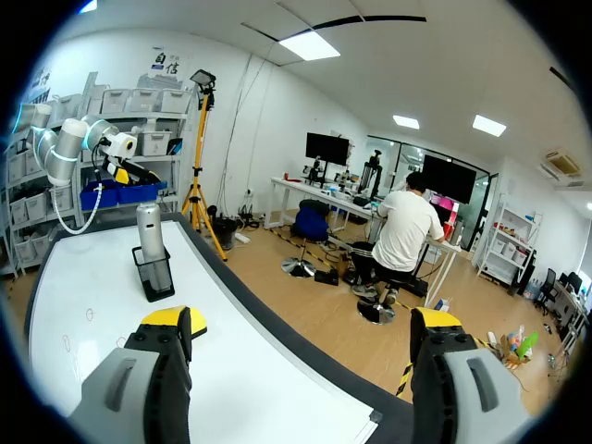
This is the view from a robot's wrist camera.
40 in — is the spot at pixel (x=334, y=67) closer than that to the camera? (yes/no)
No.

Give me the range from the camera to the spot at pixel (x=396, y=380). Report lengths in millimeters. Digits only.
854

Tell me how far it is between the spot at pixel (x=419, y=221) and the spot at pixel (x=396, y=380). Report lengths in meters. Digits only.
1.124

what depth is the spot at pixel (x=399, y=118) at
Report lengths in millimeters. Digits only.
3634

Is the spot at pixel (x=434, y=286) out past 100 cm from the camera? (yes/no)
Yes.

